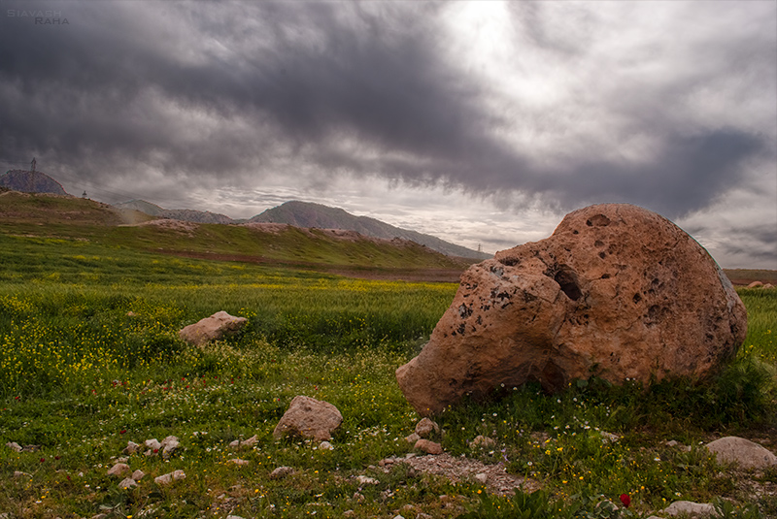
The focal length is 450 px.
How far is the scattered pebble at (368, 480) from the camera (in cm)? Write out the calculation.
Endpoints: (356, 479), (378, 480)
Physical size: about 29.3 cm
Apparent size = sqrt((378 - 356)^2 + (480 - 479)^2) = 22 px
Depth = focal length * physical size / apparent size = 450 * 29.3 / 22 = 599.3 cm
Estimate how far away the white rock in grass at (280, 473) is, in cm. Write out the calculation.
Endpoints: (269, 475), (293, 468)
Physical size: about 36.0 cm
Apparent size = sqrt((293 - 269)^2 + (475 - 468)^2) = 25 px
Depth = focal length * physical size / apparent size = 450 * 36.0 / 25 = 648.0 cm
